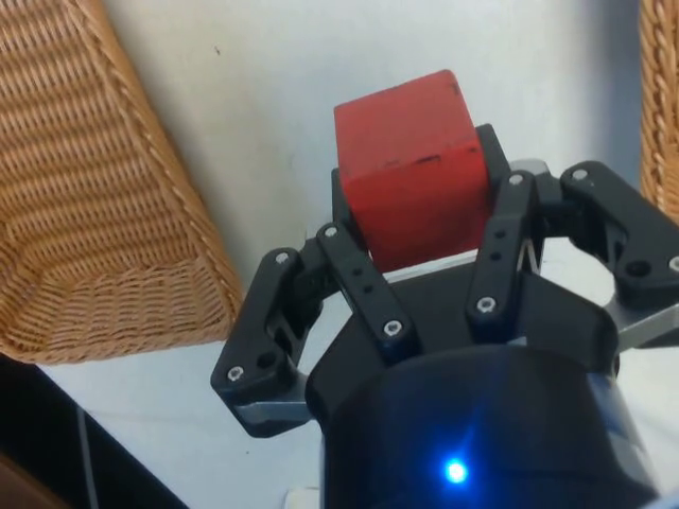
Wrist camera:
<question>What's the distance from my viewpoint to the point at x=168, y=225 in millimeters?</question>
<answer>458 millimetres</answer>
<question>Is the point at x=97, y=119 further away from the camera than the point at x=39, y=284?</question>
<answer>No</answer>
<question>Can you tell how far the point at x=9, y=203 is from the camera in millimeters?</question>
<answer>452 millimetres</answer>
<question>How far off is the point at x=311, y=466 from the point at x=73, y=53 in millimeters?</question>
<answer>498 millimetres</answer>
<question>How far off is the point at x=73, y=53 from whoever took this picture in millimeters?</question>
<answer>374 millimetres</answer>
